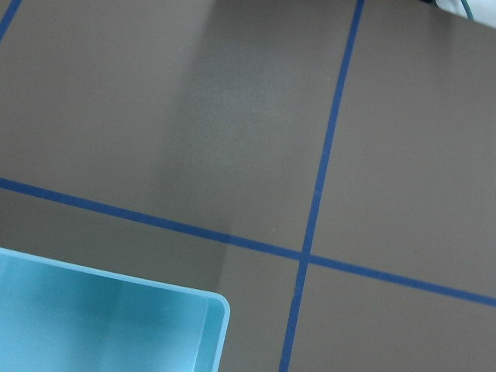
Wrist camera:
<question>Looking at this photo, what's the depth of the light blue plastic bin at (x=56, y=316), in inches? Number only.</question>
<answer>14.2</answer>
